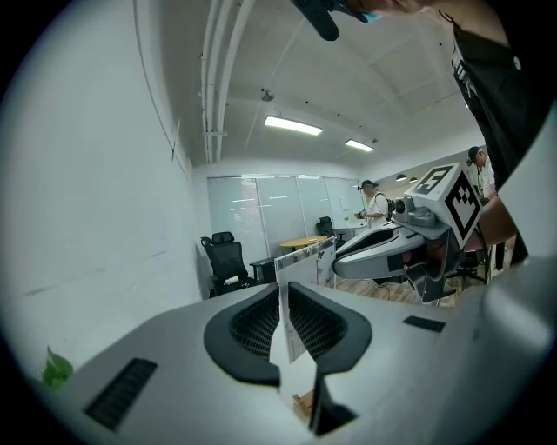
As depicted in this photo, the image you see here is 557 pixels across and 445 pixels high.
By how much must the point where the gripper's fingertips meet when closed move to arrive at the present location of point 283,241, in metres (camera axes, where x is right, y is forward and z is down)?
(0.067, 2.869, 0.389)

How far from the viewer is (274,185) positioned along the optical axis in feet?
9.966

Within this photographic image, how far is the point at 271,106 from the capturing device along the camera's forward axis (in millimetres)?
2108

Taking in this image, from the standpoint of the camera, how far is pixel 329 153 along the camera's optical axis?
3.949 m

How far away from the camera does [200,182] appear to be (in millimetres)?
2343

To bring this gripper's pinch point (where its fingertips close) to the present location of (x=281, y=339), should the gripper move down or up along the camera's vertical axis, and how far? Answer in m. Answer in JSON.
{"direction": "down", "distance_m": 0.364}

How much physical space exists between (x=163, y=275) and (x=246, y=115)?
2.995 metres

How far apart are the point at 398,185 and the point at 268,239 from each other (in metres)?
6.363

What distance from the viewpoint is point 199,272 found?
1.851 meters

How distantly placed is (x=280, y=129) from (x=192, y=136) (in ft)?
6.530

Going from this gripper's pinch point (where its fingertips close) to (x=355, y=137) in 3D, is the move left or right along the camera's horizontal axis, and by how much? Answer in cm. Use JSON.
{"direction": "right", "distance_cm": 235.7}

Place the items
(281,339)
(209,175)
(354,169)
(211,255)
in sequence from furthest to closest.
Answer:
(354,169), (209,175), (211,255), (281,339)

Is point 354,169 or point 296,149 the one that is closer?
point 296,149

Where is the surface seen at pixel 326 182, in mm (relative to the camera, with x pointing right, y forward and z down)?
(1427, 3799, -1221)

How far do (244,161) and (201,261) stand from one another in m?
2.291

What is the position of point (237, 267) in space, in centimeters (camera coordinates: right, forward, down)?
(-62.6, 181.4, 66.5)

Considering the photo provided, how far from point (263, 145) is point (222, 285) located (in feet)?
10.216

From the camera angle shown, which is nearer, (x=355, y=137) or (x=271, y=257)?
(x=271, y=257)

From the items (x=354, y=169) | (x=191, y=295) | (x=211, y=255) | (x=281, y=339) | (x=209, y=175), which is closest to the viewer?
(x=281, y=339)

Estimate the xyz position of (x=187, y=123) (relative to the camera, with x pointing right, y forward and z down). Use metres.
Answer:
(-1.618, 1.701, -1.724)

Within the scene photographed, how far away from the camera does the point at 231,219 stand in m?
2.564

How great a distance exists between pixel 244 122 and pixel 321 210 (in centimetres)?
290.9

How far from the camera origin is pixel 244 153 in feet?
9.155

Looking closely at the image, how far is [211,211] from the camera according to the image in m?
2.411

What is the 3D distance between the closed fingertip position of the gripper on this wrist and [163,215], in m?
1.248

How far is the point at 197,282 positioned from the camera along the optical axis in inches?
61.09

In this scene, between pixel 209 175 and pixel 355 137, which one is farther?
pixel 355 137
